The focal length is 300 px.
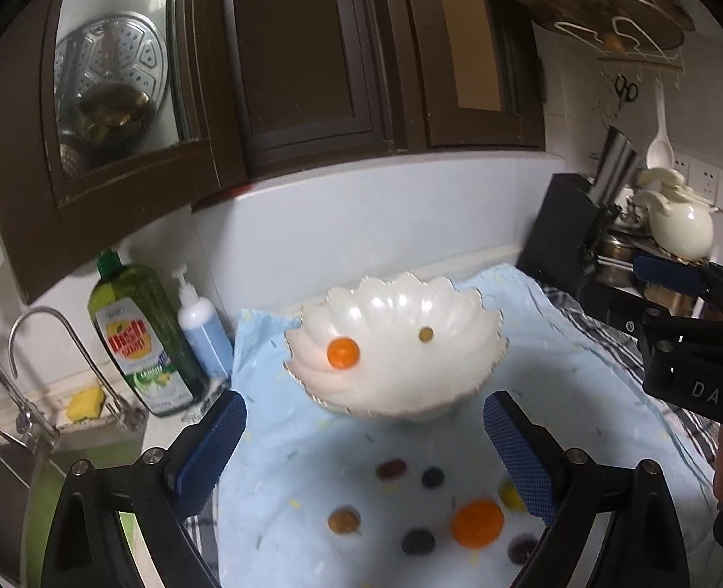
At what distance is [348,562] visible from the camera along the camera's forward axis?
0.19 meters

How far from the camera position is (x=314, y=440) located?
31.5 cm

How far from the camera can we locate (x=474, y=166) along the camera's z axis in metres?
0.49

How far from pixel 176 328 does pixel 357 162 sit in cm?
37.6

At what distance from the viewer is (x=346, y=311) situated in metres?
0.48

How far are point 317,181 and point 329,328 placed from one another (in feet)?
0.73

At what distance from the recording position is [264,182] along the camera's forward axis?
42.1cm

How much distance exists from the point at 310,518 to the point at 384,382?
198mm

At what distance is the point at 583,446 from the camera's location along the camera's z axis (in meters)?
0.24

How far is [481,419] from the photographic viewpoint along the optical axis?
309 mm

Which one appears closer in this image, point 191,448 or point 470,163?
point 191,448

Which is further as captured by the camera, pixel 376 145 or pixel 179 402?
pixel 376 145

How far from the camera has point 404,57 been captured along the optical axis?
419 millimetres

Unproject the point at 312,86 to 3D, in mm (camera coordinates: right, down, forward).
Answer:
(-94, -398, 475)

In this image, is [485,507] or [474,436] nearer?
[485,507]

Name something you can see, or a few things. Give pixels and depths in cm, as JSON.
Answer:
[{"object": "white scalloped bowl", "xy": [457, 363], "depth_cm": 38.0}, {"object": "small yellow-brown fruit", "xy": [424, 334], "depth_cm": 43.0}, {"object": "light blue cloth", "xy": [590, 417], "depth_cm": 26.5}, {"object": "orange mandarin", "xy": [343, 352], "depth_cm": 39.9}]

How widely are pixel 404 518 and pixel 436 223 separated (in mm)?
454

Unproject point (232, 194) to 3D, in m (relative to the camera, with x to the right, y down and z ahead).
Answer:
(-0.186, -0.145, 0.394)
